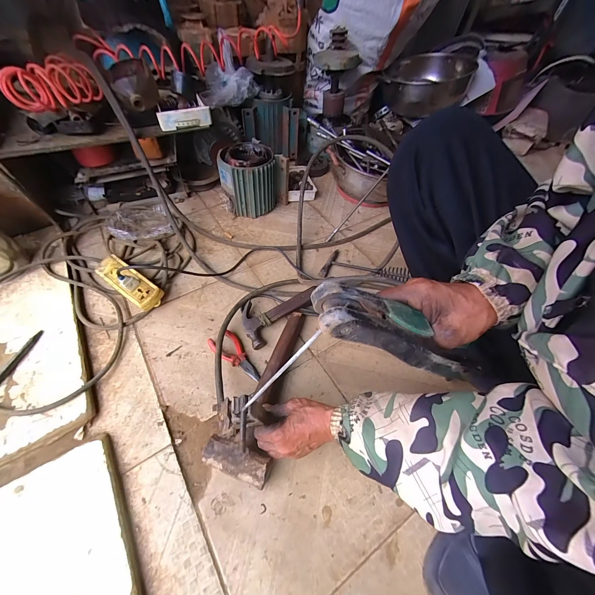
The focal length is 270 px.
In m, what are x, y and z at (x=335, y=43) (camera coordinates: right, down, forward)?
(0.117, -0.784, 0.831)

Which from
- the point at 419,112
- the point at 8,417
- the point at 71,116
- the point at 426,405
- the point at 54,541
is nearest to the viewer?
the point at 426,405

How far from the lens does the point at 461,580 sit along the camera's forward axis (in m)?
0.347

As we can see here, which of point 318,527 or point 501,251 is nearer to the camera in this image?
point 501,251

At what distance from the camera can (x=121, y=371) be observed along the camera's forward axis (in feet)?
1.751

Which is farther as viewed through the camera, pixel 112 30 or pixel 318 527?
pixel 112 30

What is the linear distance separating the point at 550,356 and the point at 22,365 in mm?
796

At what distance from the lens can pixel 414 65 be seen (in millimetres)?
1103

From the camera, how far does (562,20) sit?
1.232 meters

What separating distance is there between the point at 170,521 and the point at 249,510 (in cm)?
11.7

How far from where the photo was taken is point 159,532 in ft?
1.294

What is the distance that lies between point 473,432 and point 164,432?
466 mm

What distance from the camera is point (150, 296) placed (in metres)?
0.590

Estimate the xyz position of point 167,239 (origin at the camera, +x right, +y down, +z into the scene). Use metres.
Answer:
(-0.360, -0.161, 0.743)

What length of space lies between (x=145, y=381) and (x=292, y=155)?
89.3 cm

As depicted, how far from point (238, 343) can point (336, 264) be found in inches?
12.96

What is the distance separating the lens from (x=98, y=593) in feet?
1.142

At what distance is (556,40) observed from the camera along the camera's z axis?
4.215 feet

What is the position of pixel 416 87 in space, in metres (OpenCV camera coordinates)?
(0.405, -0.717, 0.917)

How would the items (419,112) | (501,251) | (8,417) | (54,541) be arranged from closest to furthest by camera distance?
(501,251) → (54,541) → (8,417) → (419,112)

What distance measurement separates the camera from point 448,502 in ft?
0.849

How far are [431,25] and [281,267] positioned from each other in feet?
3.679
